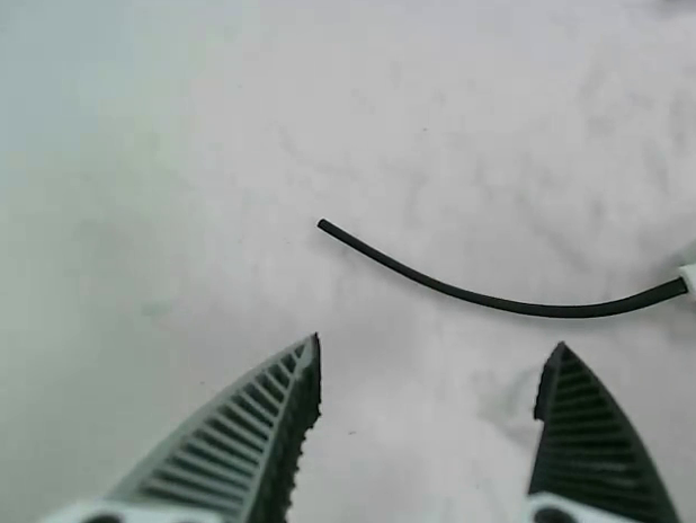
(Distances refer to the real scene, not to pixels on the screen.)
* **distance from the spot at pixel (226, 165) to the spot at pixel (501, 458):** 14.9 centimeters
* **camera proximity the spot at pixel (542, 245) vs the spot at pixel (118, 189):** The spot at pixel (542, 245)
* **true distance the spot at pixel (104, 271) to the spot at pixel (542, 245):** 16.9 centimeters
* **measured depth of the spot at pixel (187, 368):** 19.0 centimeters
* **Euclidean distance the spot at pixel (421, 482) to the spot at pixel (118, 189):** 16.4 centimeters
